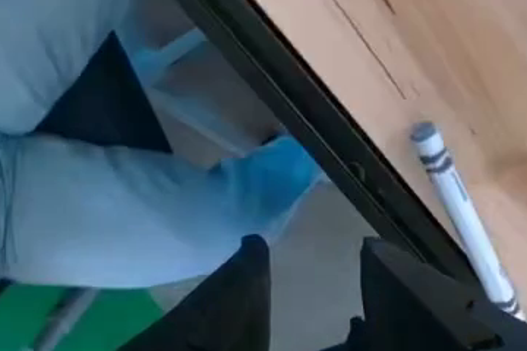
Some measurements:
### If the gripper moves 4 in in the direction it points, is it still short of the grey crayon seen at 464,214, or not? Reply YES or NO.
NO.

